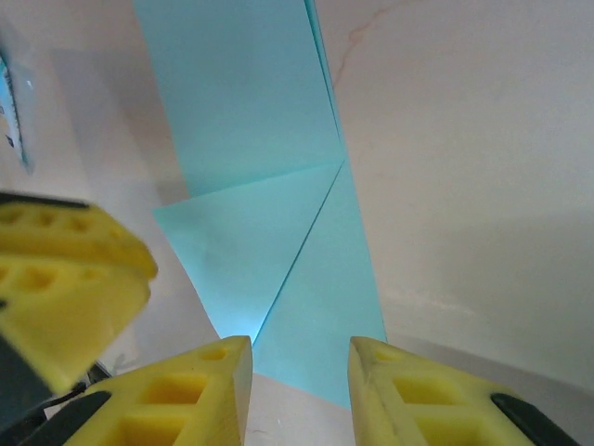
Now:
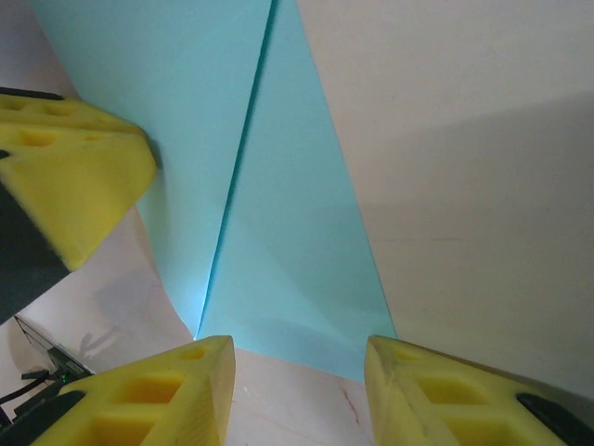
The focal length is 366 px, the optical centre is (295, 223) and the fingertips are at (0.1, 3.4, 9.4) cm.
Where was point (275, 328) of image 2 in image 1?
[311, 365]
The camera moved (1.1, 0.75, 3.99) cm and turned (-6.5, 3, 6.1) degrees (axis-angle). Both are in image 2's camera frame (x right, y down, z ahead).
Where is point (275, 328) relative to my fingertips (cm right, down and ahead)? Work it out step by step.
In image 1: (311, 365)
Lens distortion: small
Corrected for the turn = (311, 365) rotated by (6.5, -3, -6.1) degrees = (304, 318)
Parallax in x = 304 − 275 = 29 px
Pixels from centre = 304 − 295 = 9 px
Depth = (focal length × move right − pixels from centre × move ahead) ÷ parallax = (366 × 1.1 − 9 × 3.99) ÷ 29 = (402.6 − 35.91) ÷ 29 = 366.69 ÷ 29 = 12.6 cm
Right of the camera = (x − centre x) × depth ÷ focal length = (275 − 295) × 12.6 ÷ 366 = -0.7 cm
Down from the camera = (y − centre y) × depth ÷ focal length = (328 − 223) × 12.6 ÷ 366 = 3.6 cm
Offset = (right, down, depth) − fingertips = (-0.7, 3.6, 12.6) − (0.1, 3.4, 9.4) = (-0.8, 0.2, 3.2) cm
Would closing now pinch that exact spot? no
